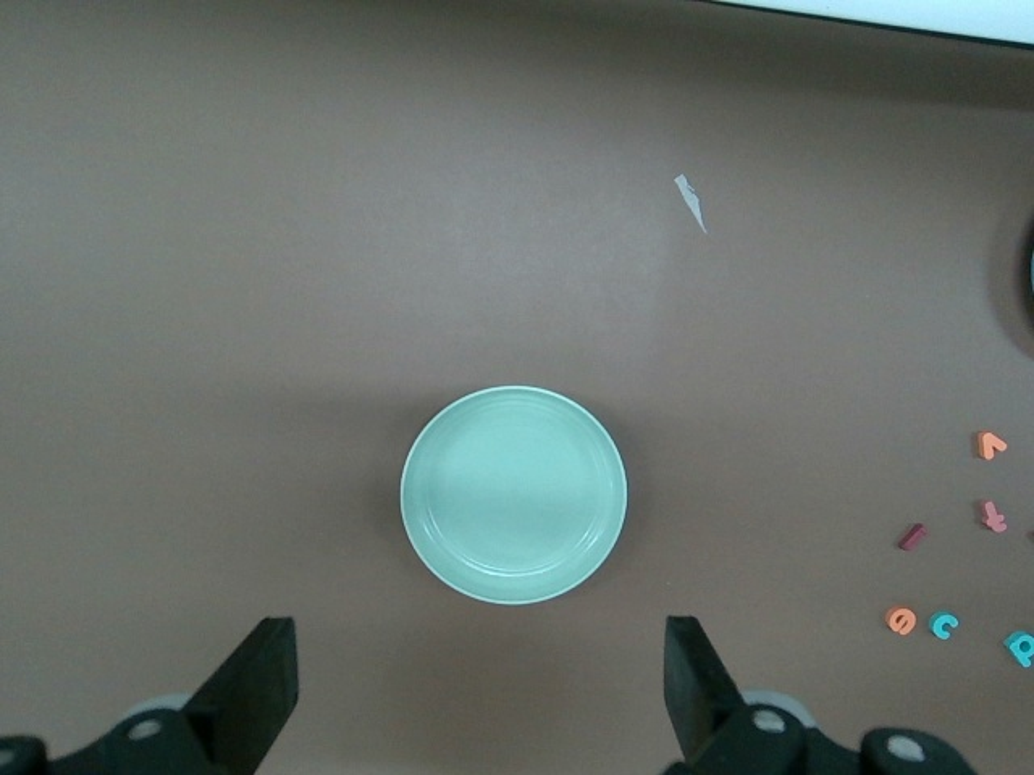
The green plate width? 196 mm
